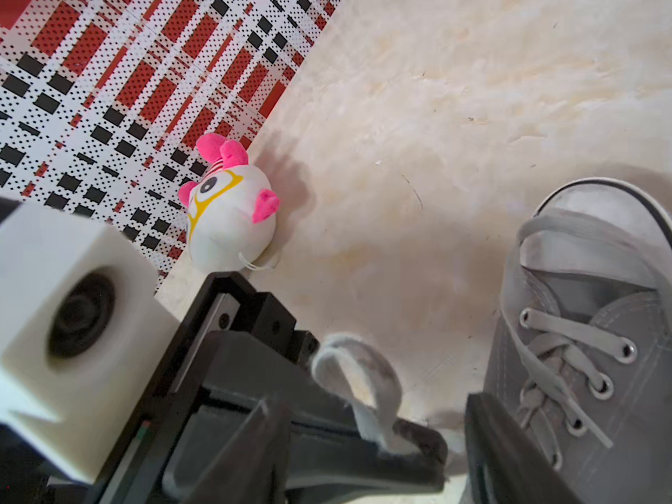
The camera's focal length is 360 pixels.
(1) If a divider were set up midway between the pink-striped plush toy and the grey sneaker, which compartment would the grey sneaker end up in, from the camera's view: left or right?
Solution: right
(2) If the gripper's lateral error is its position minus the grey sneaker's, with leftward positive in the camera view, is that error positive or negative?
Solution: positive
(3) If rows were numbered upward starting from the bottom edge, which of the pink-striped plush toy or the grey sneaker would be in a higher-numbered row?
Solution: the pink-striped plush toy
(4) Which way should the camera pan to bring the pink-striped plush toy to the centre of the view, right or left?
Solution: left
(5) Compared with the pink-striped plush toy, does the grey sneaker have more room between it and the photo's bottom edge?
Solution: no
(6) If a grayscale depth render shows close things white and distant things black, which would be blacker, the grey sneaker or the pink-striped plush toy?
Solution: the pink-striped plush toy
